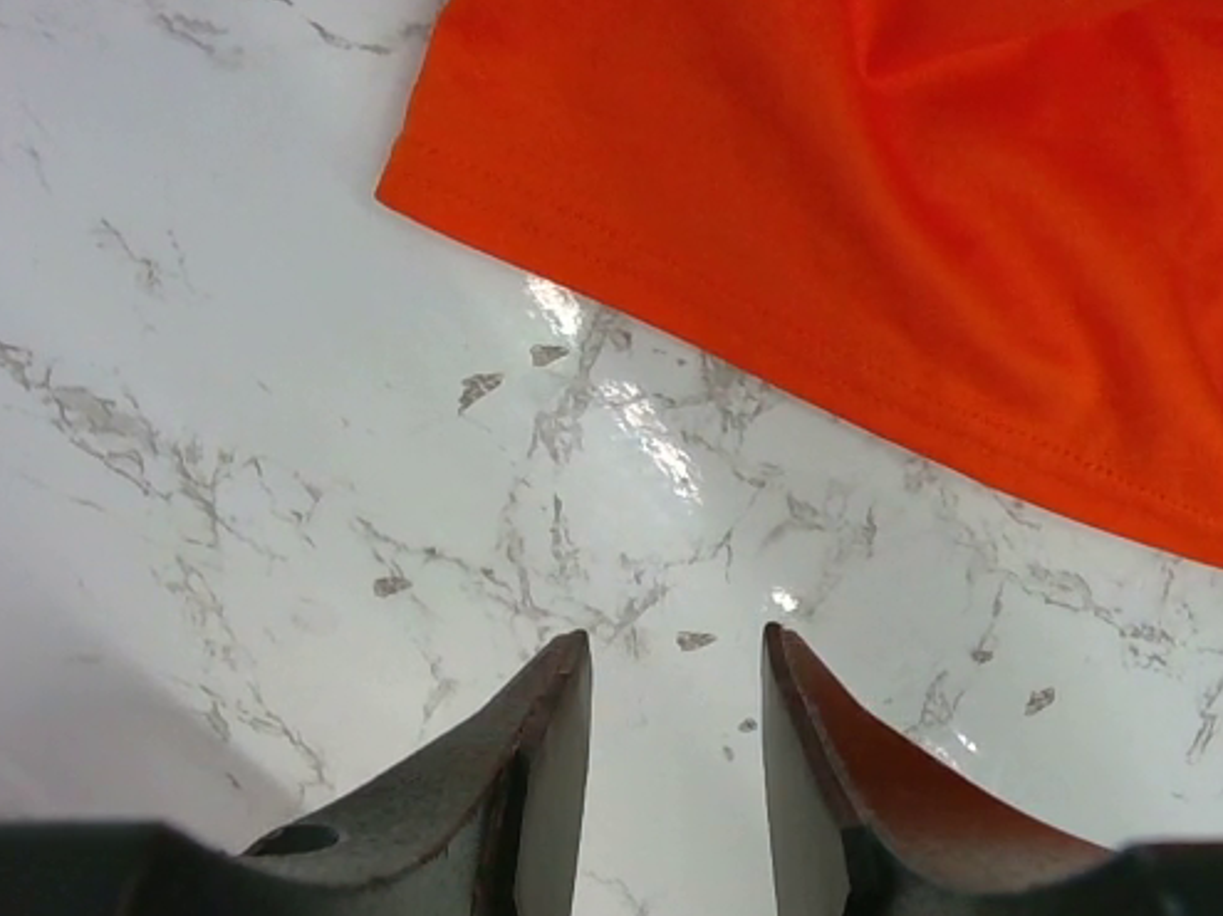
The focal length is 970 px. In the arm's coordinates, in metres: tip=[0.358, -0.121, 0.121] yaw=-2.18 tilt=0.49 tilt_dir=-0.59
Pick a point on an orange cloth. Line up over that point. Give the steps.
Orange cloth: pixel (1083, 211)
Where the gripper would land: (681, 443)
Offset right in the picture ≈ 0.090 m
Offset up in the picture ≈ 0.058 m
Picture right, in the arm's axes = (cos(yaw), sin(yaw)) = (cos(-2.18), sin(-2.18)) = (-0.572, -0.820)
Picture up, in the arm's axes = (-sin(yaw), cos(yaw)) = (0.820, -0.572)
Move = offset right × picture right + offset up × picture up = 0.090 × (-0.572, -0.820) + 0.058 × (0.820, -0.572) = (-0.004, -0.107) m
Target = tip + move = (0.358, -0.121) + (-0.004, -0.107) = (0.354, -0.228) m
Length of the move = √((-0.004)² + (-0.107)²) = 0.107 m
Lined up to begin with (within 0.02 m)? 0.107 ≥ 0.02, so no
